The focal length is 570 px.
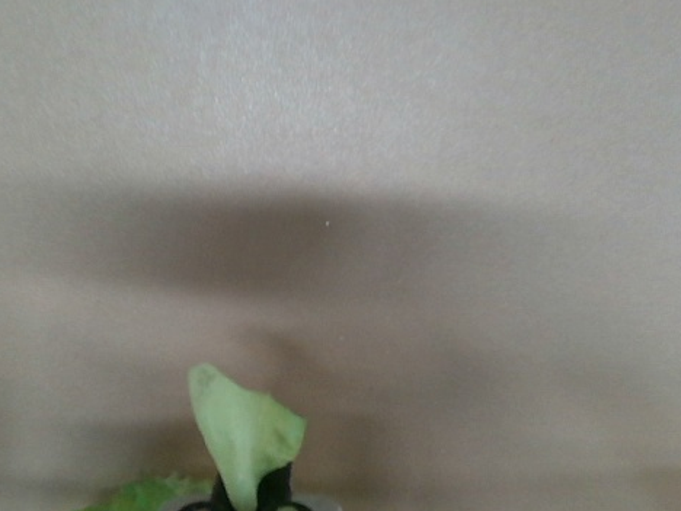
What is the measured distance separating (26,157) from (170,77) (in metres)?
0.05

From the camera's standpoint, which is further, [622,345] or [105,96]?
[622,345]

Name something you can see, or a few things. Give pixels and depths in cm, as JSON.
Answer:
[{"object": "pale green lettuce leaf", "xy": [245, 437], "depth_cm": 13.8}, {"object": "bare brown worktop", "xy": [412, 137], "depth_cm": 17.4}]

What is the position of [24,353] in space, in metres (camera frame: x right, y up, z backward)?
(-0.103, -0.032, -0.175)

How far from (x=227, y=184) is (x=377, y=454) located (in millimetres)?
103

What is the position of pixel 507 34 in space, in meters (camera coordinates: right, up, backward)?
(0.049, 0.065, -0.172)

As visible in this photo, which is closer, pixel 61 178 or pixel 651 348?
pixel 61 178

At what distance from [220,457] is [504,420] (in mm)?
102

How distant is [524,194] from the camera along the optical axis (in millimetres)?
180

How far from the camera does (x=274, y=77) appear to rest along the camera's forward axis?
168 mm

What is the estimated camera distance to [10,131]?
0.539 ft

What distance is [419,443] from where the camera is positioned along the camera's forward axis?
191 mm

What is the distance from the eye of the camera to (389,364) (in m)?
0.19

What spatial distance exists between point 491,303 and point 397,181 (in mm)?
50

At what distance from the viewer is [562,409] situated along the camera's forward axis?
0.633 feet

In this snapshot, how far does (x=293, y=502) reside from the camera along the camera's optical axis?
0.391 feet

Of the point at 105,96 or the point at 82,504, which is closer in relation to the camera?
the point at 105,96

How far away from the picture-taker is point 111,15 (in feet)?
0.53
